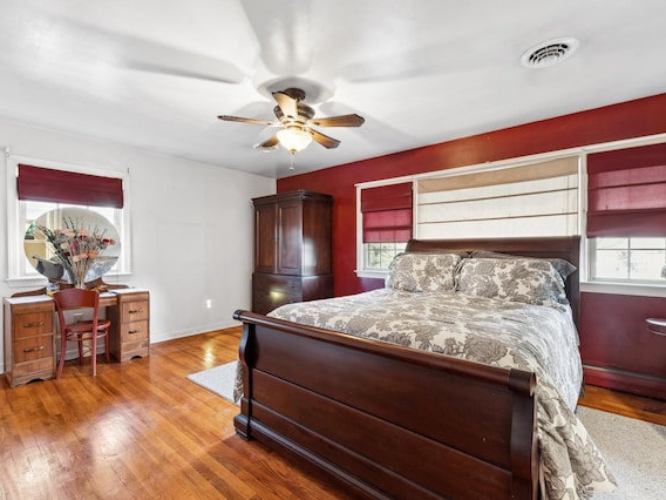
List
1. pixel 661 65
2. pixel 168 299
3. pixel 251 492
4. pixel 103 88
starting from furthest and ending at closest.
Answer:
pixel 168 299
pixel 103 88
pixel 661 65
pixel 251 492

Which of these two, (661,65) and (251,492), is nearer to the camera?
(251,492)

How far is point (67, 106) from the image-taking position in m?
2.96

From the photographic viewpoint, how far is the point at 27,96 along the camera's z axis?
110 inches

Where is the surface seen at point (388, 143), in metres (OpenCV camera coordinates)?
(0.67, -1.27, 3.90)

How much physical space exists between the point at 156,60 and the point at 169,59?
0.10 meters

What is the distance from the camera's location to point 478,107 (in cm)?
288

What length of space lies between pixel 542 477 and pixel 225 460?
1662mm

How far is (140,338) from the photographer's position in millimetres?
3771

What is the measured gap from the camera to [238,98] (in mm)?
2731

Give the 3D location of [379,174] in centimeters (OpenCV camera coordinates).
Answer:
(64, -103, 445)

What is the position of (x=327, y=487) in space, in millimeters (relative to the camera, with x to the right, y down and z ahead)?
(-25, 1256, 1701)

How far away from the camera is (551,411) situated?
1.15 m

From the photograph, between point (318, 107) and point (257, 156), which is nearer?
point (318, 107)

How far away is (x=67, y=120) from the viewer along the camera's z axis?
130 inches

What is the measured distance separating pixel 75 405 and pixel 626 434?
4.07m

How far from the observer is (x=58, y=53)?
7.07 ft

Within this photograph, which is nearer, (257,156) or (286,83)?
(286,83)

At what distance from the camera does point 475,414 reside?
4.01 feet

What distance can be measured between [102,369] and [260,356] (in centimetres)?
237

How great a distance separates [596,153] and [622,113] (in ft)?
1.17

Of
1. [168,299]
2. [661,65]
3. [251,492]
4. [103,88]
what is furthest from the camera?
[168,299]

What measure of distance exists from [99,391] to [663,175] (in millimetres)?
5107
